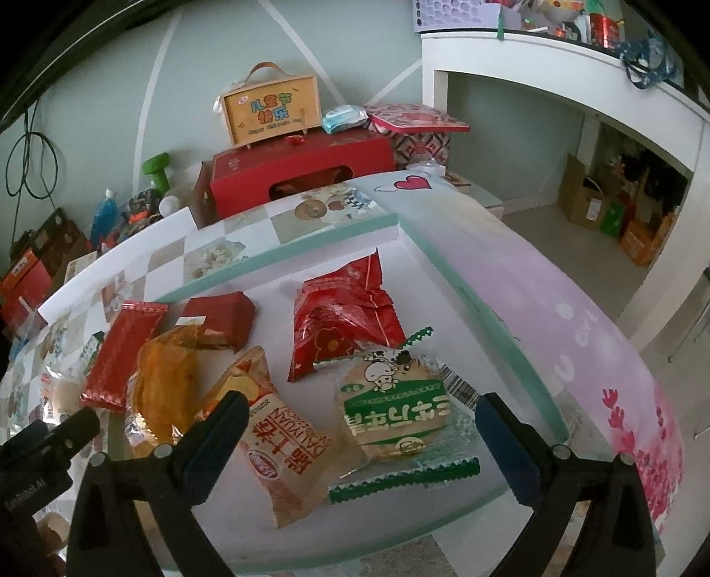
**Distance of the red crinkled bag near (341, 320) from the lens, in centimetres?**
15.5 centimetres

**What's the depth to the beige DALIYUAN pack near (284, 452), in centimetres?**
11.0 centimetres

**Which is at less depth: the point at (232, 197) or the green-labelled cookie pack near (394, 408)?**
the green-labelled cookie pack near (394, 408)

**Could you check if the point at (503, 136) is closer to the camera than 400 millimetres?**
no

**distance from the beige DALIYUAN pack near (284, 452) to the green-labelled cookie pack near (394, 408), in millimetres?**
54 millimetres

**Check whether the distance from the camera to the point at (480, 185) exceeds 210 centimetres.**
no

